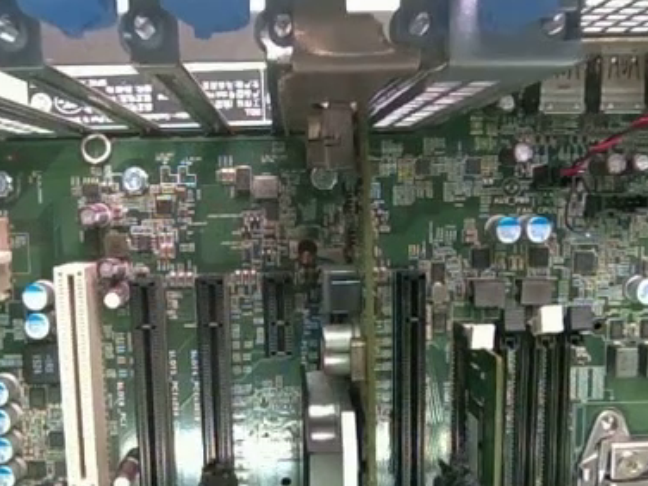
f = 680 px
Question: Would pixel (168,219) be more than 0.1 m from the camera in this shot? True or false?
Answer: true

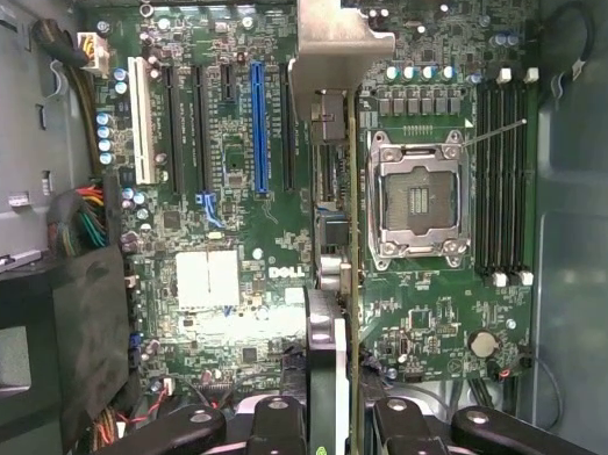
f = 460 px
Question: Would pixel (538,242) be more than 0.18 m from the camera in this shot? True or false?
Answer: true

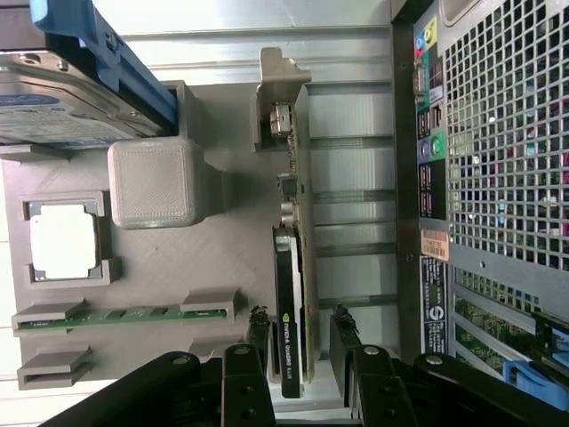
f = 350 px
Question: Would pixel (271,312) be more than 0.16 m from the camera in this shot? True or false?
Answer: true

